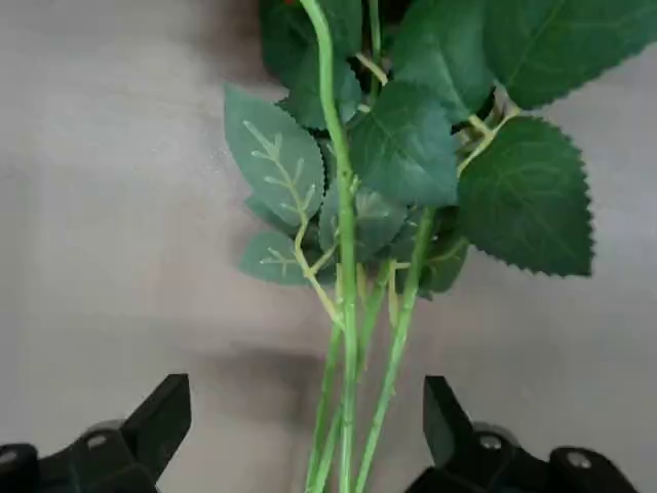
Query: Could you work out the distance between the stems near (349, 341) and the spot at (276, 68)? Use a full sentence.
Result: As the crow flies, the stems near (349, 341) to the spot at (276, 68) is 4.8 inches.
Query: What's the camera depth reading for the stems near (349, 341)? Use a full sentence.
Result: The range from the camera to the stems near (349, 341) is 6.1 inches.
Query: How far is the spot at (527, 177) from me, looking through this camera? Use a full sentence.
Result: The distance between the lens and the spot at (527, 177) is 3.5 inches.
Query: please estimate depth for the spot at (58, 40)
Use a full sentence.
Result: Measured from the camera, the spot at (58, 40) is 7.0 inches away.
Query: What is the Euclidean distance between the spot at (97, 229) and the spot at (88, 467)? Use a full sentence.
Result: A string stretched from the spot at (97, 229) to the spot at (88, 467) would measure 5.2 inches.
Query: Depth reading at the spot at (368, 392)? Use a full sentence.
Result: Along the camera's viewing axis, the spot at (368, 392) is 7.9 inches out.
